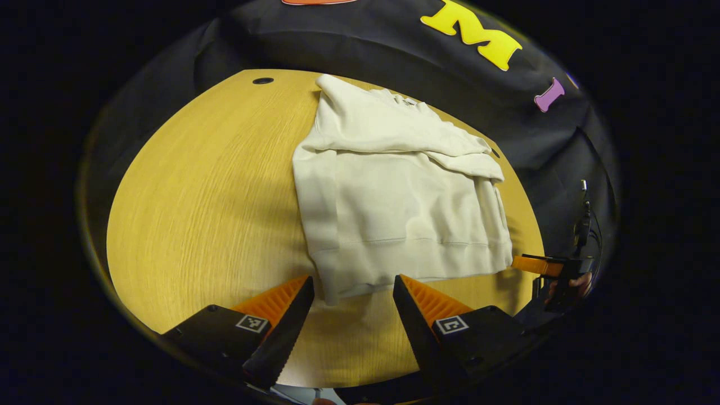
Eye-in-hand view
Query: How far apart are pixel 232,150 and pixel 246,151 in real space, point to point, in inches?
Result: 0.9 inches
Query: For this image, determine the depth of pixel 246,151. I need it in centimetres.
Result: 18.4 centimetres
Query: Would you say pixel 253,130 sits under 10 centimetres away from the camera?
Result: no
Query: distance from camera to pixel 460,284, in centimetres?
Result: 19.3 centimetres
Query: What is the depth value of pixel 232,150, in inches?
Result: 7.0 inches
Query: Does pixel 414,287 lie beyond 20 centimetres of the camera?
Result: no
